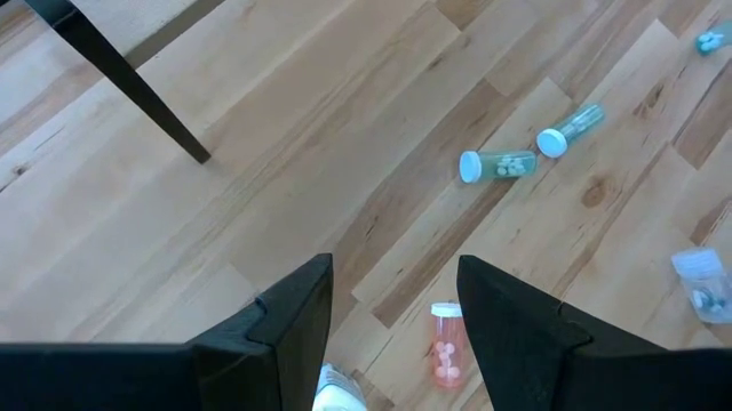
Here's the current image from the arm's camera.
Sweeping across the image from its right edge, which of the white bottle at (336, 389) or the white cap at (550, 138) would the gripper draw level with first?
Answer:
the white cap
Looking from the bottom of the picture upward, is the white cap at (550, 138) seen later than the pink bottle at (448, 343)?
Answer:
yes
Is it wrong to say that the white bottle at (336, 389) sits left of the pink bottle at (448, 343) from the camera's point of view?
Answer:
no
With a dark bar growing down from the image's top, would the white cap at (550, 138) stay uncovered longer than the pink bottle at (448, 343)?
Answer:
no
